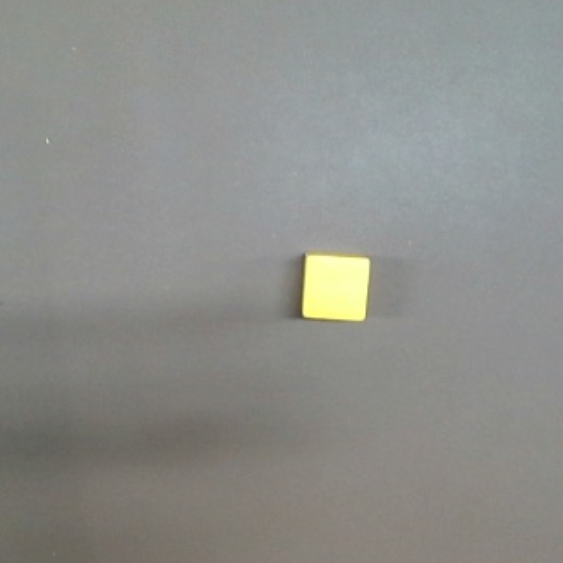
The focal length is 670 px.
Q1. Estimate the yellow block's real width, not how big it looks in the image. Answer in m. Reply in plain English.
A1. Looks like 0.051 m.

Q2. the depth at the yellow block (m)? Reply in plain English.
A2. 0.531 m.

